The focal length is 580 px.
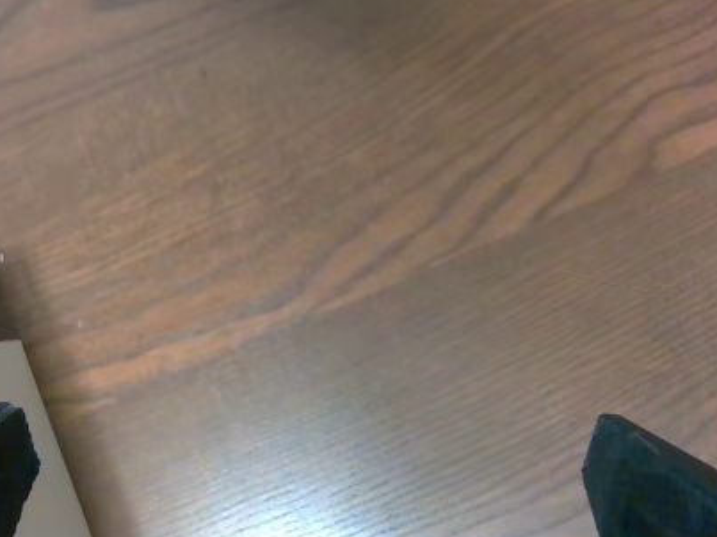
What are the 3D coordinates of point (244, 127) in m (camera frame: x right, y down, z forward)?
(-0.075, -0.092, 0.368)

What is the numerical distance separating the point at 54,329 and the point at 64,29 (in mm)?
206

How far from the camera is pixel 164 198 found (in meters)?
0.366

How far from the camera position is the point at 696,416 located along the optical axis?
1.167 ft

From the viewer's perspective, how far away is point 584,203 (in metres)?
0.363

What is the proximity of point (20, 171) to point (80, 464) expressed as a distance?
199 millimetres

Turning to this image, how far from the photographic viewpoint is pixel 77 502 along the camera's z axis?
0.356m

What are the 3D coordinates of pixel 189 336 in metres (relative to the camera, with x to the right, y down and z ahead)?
(-0.108, 0.044, 0.361)

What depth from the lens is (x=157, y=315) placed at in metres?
0.362

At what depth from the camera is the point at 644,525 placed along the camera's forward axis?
8.6 centimetres

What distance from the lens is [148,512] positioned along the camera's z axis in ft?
1.166

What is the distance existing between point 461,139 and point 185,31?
0.643 ft

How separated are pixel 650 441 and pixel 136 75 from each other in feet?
1.234

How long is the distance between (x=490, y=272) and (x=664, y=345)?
108 mm

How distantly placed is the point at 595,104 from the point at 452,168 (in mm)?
95

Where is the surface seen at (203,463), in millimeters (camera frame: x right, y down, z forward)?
(-97, 122, 357)

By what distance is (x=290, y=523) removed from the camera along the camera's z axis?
1.163 ft

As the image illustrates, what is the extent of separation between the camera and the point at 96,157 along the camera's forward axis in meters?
0.368
